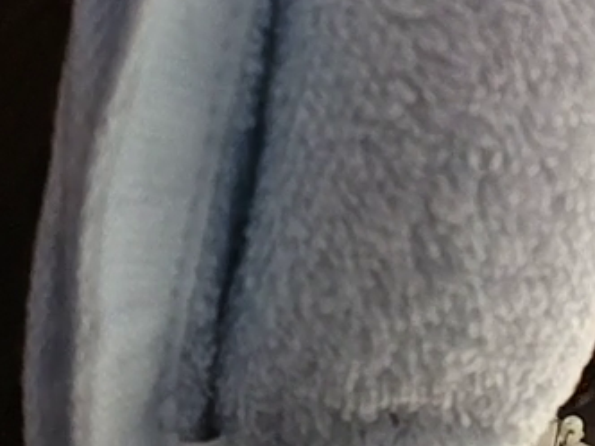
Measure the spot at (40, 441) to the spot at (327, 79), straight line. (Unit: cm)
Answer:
About 5cm.
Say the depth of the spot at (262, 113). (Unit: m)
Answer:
It's about 0.06m away.
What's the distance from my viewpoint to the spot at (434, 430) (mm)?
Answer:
Estimated at 62mm.
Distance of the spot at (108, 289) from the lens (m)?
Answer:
It's 0.06m away.
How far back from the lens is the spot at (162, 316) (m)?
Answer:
I'd estimate 0.06m.
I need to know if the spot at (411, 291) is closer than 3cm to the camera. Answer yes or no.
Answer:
no
